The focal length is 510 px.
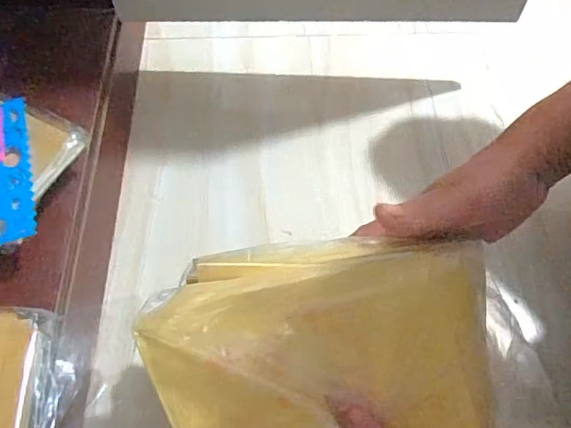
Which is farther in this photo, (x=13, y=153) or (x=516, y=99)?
(x=516, y=99)

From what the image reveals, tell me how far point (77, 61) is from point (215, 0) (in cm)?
19.1

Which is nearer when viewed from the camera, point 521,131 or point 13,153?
point 521,131

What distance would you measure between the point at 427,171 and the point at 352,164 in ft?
0.317

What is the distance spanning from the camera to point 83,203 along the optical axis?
497 millimetres

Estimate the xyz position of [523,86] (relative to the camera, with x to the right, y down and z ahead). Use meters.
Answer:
(0.304, -0.163, 0.644)

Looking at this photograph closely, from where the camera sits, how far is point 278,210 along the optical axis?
2.028 ft

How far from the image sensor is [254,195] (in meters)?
0.621

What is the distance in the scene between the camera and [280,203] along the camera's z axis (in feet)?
2.038

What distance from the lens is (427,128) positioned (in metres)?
0.664

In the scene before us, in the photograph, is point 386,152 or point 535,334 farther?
point 386,152

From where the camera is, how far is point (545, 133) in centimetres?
30.6

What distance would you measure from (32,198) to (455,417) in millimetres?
371

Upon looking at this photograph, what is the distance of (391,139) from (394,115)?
0.039 meters

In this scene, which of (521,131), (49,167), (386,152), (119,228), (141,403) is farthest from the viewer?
(386,152)

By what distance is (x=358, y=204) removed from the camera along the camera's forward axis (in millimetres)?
622

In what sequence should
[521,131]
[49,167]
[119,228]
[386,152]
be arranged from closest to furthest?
[521,131]
[49,167]
[119,228]
[386,152]

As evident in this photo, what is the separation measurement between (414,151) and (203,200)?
0.909 ft

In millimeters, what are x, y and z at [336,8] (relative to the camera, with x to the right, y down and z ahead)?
(64, -256, 628)

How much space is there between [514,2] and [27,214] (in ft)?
1.893

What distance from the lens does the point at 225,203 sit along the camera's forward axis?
2.016 feet

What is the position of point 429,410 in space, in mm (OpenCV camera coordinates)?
(87, 119, 305)

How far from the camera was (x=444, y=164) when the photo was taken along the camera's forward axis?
64.7cm
